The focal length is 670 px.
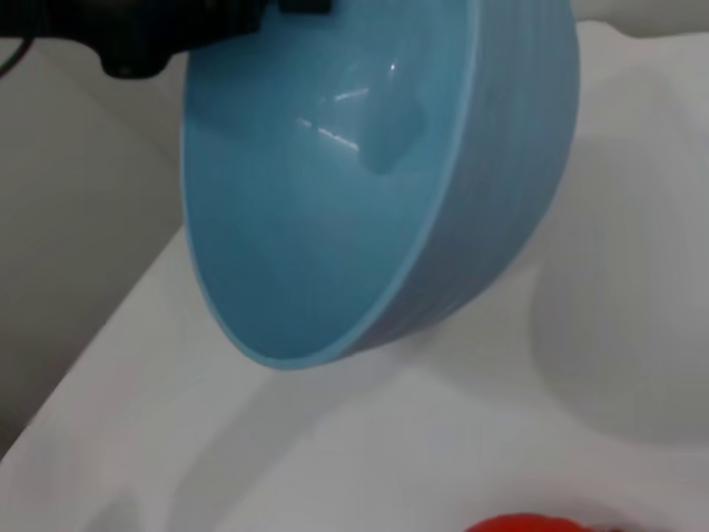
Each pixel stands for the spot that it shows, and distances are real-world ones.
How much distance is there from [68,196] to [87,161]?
0.07 m

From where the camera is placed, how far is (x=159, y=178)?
1347 mm

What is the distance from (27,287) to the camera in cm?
122.6

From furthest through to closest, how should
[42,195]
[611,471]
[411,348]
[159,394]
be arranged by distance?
[42,195], [159,394], [411,348], [611,471]

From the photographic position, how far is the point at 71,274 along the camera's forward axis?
1279 mm

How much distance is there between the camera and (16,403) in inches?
50.00

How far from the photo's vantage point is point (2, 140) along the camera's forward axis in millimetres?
1163

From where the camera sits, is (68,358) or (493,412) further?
(68,358)

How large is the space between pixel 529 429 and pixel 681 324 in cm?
7.9

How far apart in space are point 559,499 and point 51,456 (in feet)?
1.59

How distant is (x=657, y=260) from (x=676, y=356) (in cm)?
5.0

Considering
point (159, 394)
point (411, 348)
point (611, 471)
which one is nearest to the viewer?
point (611, 471)

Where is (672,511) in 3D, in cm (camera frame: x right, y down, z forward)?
(11.6, 9.0, 24.6)

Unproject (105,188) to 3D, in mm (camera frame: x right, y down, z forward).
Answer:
(-472, -147, 1293)

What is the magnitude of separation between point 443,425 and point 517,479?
5.2 cm

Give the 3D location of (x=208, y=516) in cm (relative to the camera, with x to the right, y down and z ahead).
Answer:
(-9.1, 15.6, 42.3)

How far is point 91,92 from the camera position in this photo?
124.4cm

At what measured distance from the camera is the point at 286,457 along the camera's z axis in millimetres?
406

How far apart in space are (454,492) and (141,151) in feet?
3.81

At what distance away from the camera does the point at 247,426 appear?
448 mm

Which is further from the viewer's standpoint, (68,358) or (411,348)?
(68,358)

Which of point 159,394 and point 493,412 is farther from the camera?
point 159,394

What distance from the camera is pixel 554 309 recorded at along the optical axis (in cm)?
32.9
